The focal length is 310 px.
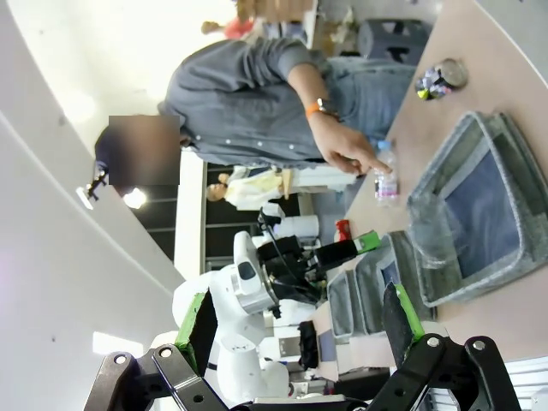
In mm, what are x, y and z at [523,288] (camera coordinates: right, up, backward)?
(364, -108, -341)

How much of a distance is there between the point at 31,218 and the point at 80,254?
0.652 meters

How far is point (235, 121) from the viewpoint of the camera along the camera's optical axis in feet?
2.795

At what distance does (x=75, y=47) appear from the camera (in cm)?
340.7

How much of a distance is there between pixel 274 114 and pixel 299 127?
0.079 metres

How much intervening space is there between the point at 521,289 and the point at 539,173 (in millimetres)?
170

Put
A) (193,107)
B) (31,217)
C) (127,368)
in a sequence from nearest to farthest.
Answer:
(127,368) < (193,107) < (31,217)

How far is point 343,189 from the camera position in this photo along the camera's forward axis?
3905 millimetres

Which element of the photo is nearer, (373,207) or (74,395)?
(373,207)

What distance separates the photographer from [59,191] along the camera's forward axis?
79.73 inches

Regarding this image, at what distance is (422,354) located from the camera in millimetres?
85

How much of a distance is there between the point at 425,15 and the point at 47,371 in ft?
11.483

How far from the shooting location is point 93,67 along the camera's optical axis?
12.538 ft

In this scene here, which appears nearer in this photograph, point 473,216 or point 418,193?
point 473,216

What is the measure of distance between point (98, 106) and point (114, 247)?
3.005 meters

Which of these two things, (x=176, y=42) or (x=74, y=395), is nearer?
(x=74, y=395)

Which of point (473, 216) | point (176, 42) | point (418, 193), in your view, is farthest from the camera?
point (176, 42)

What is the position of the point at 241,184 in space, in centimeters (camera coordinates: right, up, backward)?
(-39.4, 36.5, -401.1)

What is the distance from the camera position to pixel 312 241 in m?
5.415

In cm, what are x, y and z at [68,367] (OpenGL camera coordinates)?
(-145.8, -111.1, -173.1)

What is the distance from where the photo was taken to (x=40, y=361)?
4.765 feet

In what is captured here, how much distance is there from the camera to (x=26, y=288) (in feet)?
4.926

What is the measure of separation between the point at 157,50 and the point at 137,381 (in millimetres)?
4751
